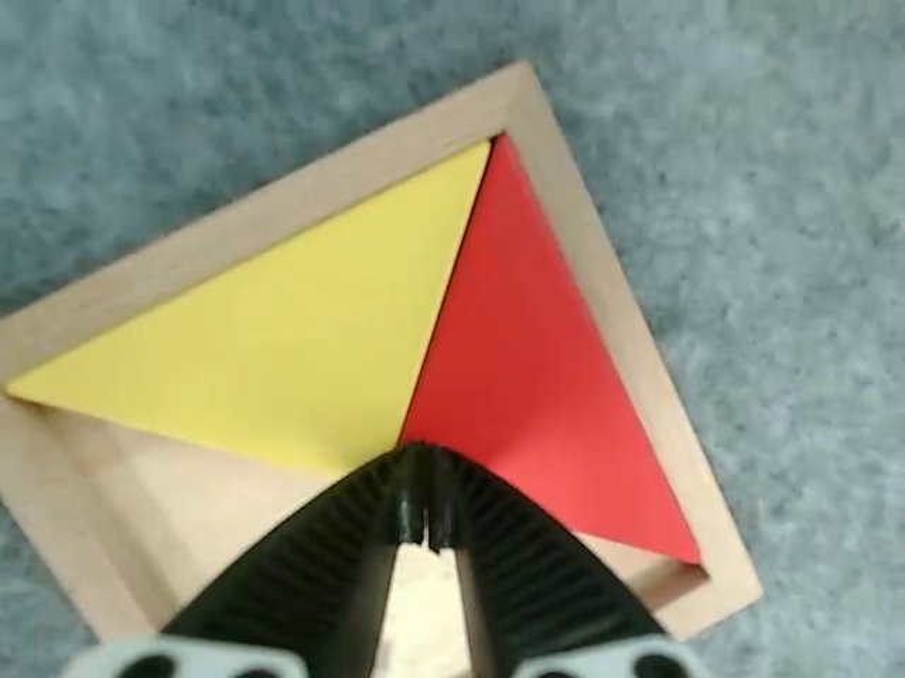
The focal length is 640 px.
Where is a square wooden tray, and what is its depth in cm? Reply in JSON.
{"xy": [594, 305], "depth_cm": 12.3}
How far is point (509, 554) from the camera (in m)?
0.094
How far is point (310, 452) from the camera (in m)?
0.119
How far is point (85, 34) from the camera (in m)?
0.114
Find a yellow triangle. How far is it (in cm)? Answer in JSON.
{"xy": [284, 346], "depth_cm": 11.6}
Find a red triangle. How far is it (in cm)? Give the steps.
Pixel: (545, 382)
Edges: (403, 438), (604, 347)
Apparent span = √((604 - 403)² + (438 - 347)²) = 221 px
Actual span ≈ 4.3 cm
Depth = focal length · actual span / apparent span = 640 · 4.3 / 221 = 12.5 cm
